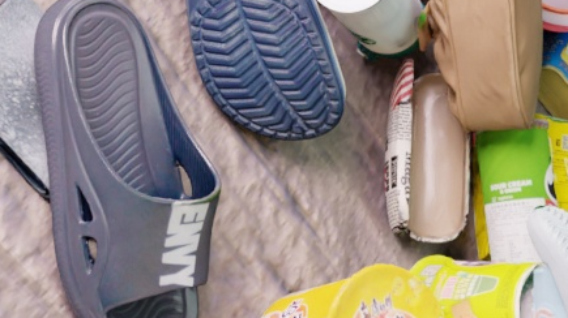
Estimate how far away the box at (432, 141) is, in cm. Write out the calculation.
Edge pixels: (414, 62), (414, 240)
Actual size ≈ 16.0 cm
Size in the image = 240 - 62 = 178 px
Focal length ≈ 1200 px
Distance = focal length · actual size / size in the image = 1200 · 16.0 / 178 = 107.9 cm
